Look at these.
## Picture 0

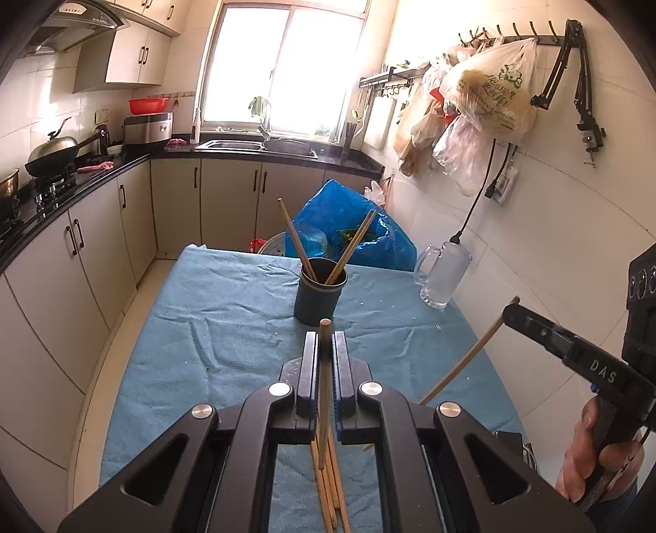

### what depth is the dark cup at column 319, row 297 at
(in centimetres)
41.2 cm

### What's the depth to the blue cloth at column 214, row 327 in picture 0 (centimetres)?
39.3 cm

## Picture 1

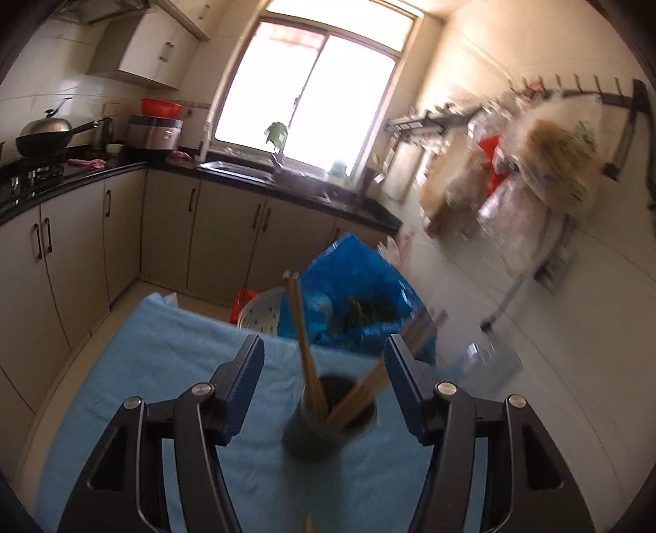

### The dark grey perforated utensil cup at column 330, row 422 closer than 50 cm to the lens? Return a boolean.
true

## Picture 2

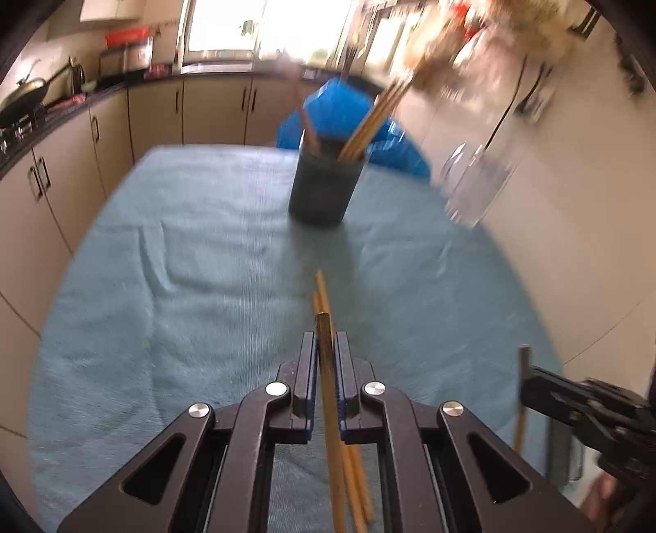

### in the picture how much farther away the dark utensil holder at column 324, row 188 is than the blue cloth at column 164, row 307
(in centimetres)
7.5 cm

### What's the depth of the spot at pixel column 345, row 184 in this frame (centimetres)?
27.0 cm

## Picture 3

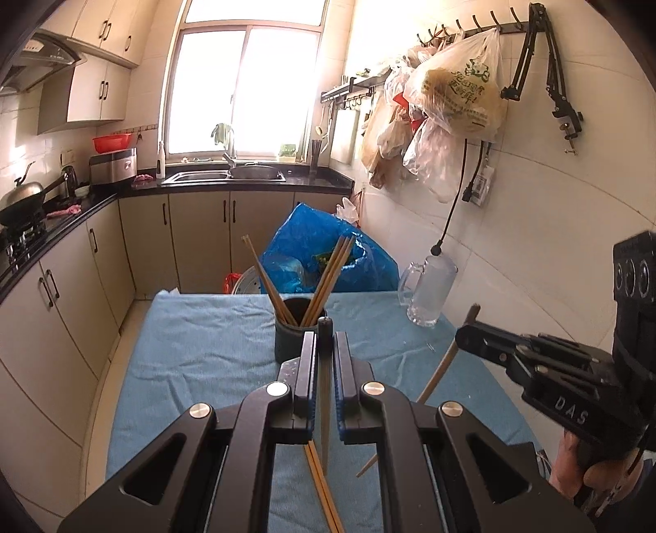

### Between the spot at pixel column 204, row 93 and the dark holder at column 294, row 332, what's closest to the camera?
the dark holder at column 294, row 332

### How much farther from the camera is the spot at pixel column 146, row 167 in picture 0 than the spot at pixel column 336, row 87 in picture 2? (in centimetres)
55.1 cm

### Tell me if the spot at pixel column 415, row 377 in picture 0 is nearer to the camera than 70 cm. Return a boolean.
true

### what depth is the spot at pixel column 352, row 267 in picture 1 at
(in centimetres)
67.6 cm

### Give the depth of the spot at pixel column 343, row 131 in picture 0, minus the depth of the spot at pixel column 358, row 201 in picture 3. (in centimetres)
35.5 cm

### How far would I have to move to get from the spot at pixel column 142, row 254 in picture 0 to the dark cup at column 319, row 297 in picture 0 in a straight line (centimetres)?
144.6 cm

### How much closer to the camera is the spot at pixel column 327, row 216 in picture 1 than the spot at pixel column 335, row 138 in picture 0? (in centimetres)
51.7 cm

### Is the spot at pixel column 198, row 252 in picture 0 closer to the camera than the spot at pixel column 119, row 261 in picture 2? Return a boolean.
false

